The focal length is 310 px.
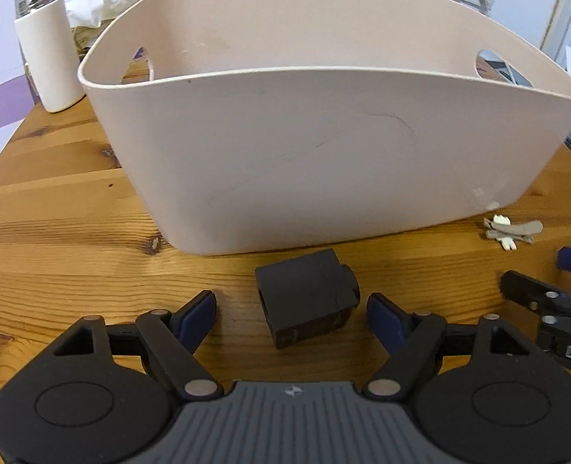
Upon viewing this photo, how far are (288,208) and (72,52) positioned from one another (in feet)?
1.086

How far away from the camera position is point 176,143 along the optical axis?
0.095 m

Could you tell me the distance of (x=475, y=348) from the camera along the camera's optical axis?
71 mm

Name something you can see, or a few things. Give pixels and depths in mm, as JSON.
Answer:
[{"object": "beige bin", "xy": [314, 150], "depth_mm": 107}, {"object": "hair clips", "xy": [509, 231], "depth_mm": 182}, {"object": "black block", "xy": [305, 300], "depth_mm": 132}, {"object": "wooden table", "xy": [55, 216], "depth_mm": 192}]

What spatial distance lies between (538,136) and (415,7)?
0.194 metres

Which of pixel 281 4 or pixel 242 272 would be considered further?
pixel 281 4

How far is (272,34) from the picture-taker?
0.770 ft

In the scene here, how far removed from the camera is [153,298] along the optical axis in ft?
0.530

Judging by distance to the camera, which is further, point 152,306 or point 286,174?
point 152,306

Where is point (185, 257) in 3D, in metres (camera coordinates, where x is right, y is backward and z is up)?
(-0.059, -0.177, -0.015)

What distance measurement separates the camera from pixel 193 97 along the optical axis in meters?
0.080

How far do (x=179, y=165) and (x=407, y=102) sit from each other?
0.266ft

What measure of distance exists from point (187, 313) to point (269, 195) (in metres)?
0.058

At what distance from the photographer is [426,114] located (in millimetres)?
97

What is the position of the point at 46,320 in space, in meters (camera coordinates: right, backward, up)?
(-0.149, -0.146, -0.056)

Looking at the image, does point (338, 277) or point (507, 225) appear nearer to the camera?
point (338, 277)

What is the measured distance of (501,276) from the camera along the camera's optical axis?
172 mm

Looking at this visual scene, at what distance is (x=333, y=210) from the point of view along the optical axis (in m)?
0.145
